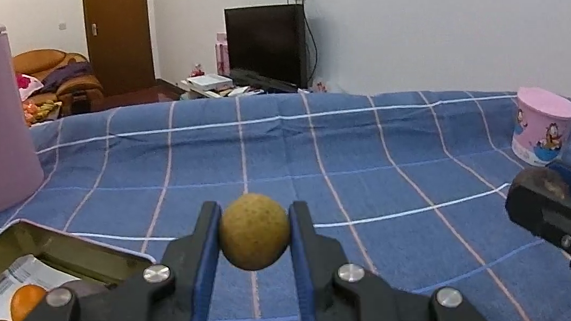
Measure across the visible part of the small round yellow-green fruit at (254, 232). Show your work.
True size ≈ 2.7 cm
Edges: (254, 193), (254, 271)
Size in pixels = 271 − 193 = 78 px
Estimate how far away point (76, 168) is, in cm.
39.1
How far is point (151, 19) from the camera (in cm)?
413.7
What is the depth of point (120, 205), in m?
0.32
